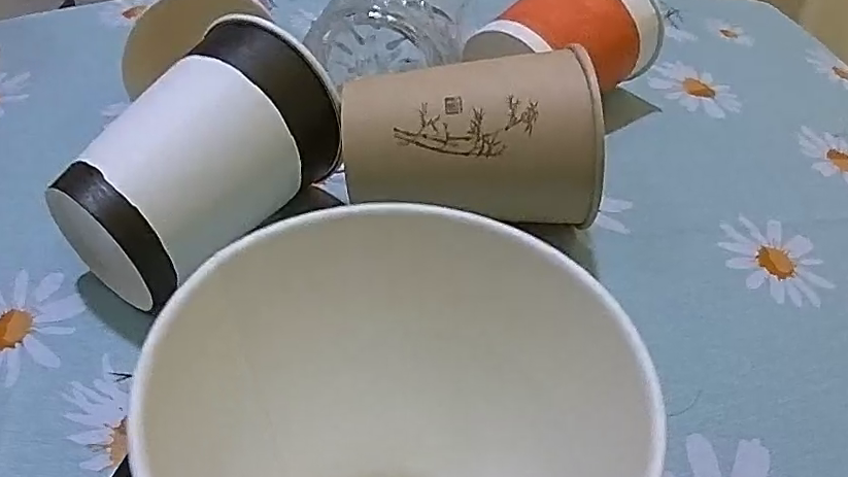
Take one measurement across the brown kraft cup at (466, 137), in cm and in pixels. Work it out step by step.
True size ≈ 8.7 cm
Edges: (342, 137), (603, 137)
Size in the image = 603 − 342 = 261 px
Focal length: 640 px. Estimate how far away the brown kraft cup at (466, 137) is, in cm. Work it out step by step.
Distance from the camera = focal length × true size ÷ size in the image = 640 × 8.7 ÷ 261 = 21.3 cm
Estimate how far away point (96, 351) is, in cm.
20.0
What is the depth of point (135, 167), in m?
0.181
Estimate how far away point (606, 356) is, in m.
0.096
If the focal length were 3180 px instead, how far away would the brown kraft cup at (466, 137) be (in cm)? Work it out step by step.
Distance from the camera = focal length × true size ÷ size in the image = 3180 × 8.7 ÷ 261 = 106.0 cm
